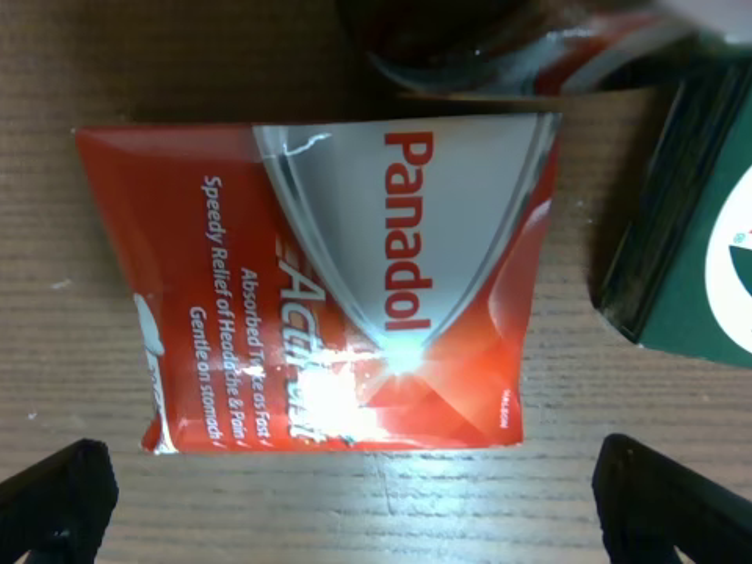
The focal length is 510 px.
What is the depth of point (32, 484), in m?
0.076
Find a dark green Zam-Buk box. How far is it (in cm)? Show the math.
Location: (719, 292)
Opposite edges: (719, 71), (719, 361)
Size in the image = 361 - 71 = 290 px
True size ≈ 6.1 cm
Depth = focal length × true size / size in the image = 510 × 6.1 / 290 = 10.7 cm
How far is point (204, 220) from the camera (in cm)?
9.0
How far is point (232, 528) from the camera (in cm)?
15.8
